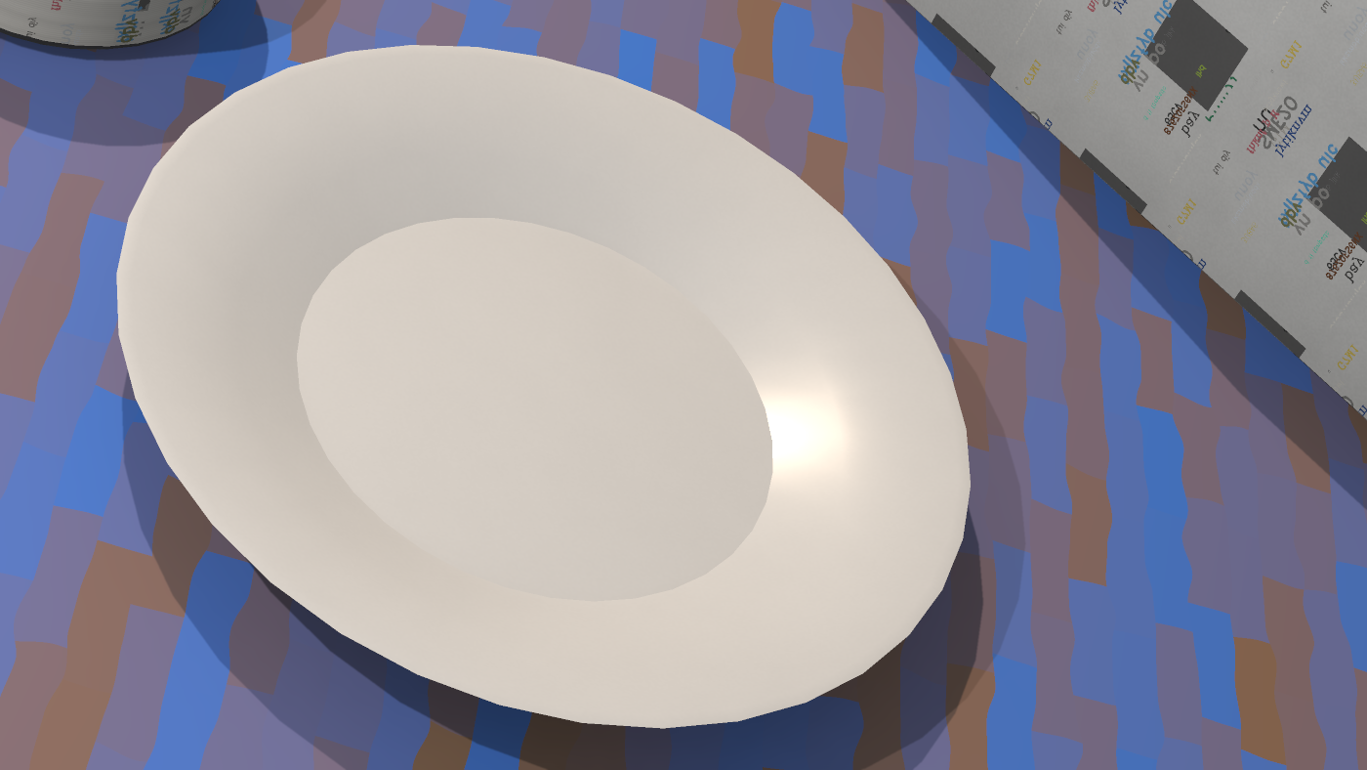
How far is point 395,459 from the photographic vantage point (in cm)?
59.3

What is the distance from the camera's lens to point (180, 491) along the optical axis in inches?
22.56

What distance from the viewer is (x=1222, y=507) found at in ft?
2.23

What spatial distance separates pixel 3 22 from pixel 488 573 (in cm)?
17.4

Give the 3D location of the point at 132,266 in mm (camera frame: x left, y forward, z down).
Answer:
(115, 583, -25)

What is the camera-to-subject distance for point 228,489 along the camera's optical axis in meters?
0.56

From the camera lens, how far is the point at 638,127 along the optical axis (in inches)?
26.45

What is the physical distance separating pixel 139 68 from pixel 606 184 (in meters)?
0.11

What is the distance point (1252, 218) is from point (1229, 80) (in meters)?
0.04

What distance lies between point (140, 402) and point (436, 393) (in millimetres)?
74

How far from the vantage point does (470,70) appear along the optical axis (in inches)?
26.07

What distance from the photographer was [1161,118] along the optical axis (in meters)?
0.73

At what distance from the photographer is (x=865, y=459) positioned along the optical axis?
0.63 meters

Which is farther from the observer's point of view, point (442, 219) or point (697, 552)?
point (442, 219)

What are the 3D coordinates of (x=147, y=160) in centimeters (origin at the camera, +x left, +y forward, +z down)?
(12.1, 63.2, -5.0)

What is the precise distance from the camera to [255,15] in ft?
2.22

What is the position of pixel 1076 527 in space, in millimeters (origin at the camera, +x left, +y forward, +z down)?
(-92, 656, 33)

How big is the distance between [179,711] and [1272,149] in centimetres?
32.2

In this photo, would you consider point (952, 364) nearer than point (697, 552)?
No

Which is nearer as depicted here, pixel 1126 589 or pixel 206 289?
pixel 206 289
